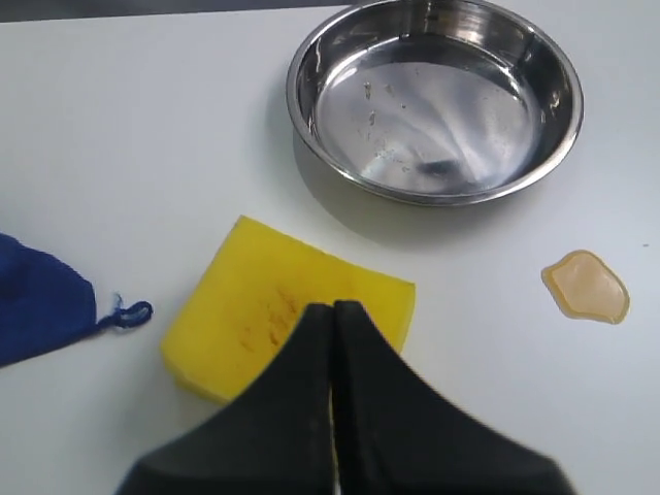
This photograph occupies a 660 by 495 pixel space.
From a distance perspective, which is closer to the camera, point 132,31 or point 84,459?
point 84,459

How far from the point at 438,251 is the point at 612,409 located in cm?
14.7

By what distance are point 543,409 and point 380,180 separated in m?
0.202

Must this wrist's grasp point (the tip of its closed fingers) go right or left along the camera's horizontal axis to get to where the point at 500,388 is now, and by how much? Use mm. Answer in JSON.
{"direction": "right", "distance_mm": 109}

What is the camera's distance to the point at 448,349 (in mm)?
341

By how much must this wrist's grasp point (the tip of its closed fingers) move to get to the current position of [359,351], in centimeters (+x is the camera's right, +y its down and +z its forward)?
(0.4, -0.9, -2.9)

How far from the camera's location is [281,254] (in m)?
0.313

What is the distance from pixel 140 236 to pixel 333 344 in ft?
1.092

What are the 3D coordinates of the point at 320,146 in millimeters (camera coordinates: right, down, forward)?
(-6, -60, 395)

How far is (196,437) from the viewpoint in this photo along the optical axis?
63 millimetres

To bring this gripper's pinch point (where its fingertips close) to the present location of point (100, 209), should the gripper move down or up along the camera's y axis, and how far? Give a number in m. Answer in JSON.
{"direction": "up", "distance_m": 0.043}

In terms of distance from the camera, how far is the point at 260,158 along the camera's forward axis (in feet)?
1.427

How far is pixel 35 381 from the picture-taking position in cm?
33.8

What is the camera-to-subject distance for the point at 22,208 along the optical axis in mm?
412

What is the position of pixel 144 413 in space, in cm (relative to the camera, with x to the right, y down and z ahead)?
(-11.6, 12.0, 32.5)

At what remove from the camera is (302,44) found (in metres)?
0.457

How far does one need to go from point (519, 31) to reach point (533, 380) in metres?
0.307

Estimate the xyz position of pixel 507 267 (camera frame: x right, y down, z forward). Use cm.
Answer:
(13.1, 3.2, 37.3)

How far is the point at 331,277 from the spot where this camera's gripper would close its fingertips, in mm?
184

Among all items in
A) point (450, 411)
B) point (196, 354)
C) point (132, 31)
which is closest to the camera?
point (450, 411)

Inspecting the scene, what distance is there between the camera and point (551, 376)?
33.0 cm

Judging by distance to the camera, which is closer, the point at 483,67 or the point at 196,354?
the point at 196,354

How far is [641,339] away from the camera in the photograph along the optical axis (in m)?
0.342

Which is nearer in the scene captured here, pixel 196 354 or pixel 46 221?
pixel 196 354

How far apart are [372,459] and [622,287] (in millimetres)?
368

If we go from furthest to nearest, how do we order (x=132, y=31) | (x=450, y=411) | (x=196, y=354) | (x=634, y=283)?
1. (x=132, y=31)
2. (x=634, y=283)
3. (x=196, y=354)
4. (x=450, y=411)

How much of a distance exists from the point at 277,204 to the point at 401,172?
106 mm
